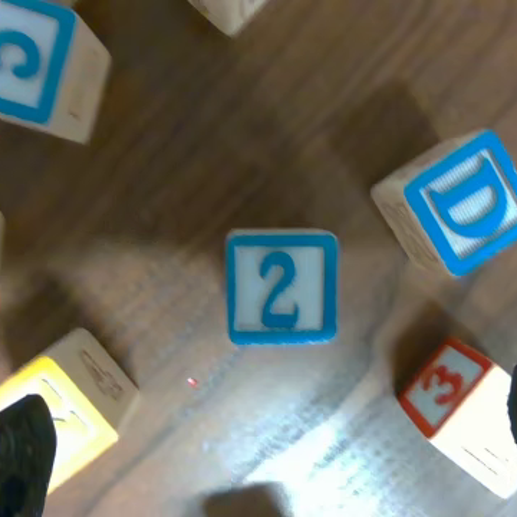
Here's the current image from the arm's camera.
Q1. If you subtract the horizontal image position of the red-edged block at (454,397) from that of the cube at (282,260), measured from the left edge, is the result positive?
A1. no

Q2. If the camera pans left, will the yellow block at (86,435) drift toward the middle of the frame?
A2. yes

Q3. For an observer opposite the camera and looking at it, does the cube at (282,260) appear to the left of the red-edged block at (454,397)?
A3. no

